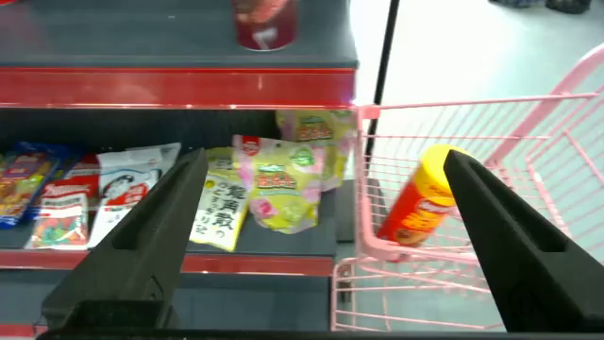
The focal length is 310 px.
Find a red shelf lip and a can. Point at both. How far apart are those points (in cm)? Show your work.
Red shelf lip: pixel (152, 88), depth ≈ 32.2 cm
Can: pixel (425, 203), depth ≈ 38.9 cm
Difference across the image ≈ 33.4 cm
Depth difference = 38.9 - 32.2 = 6.7 cm
Total distance = √(difference across the image² + depth difference²) = √(33.4² + 6.7²) = 34.1 cm
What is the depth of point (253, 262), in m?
0.642
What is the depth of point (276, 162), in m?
0.570
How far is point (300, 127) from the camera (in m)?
0.671
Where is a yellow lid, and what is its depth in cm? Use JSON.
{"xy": [435, 155], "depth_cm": 37.5}
